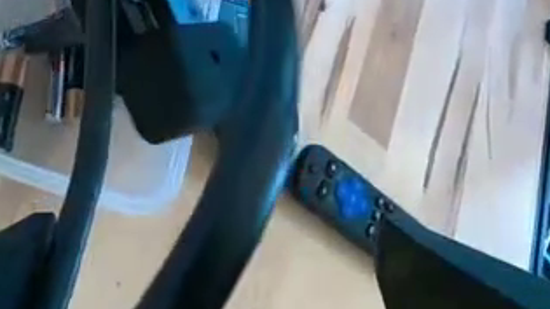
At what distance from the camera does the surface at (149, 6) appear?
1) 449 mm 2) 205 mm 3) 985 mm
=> 2)
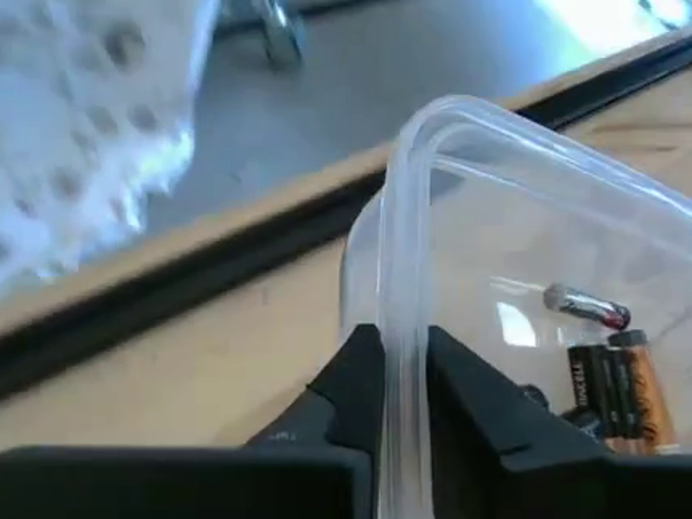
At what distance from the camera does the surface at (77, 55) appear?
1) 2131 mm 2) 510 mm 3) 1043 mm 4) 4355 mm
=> 3)
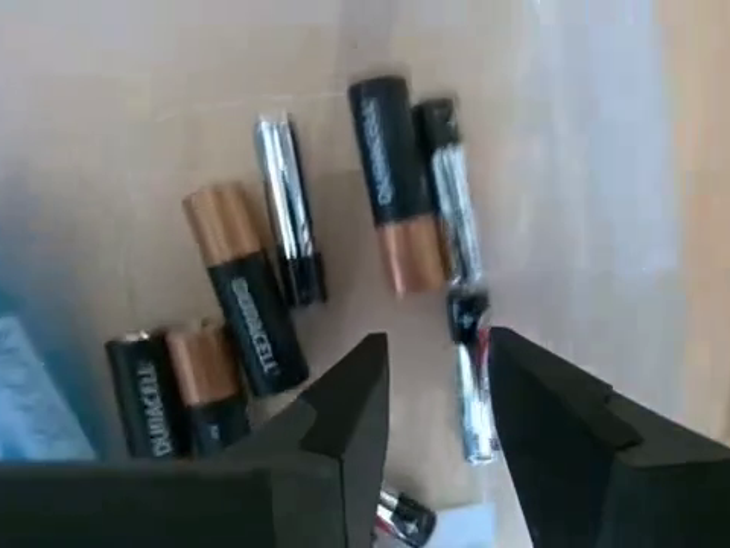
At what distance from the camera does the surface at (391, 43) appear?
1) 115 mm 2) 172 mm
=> 1)
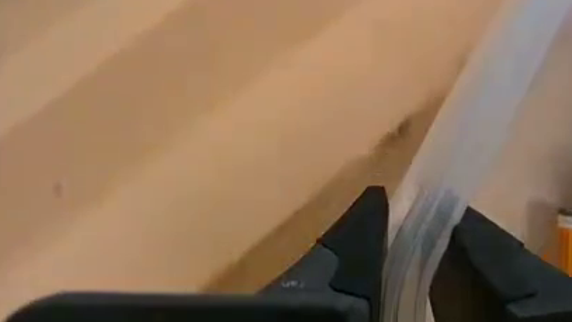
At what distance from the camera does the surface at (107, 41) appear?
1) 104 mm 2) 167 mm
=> 2)
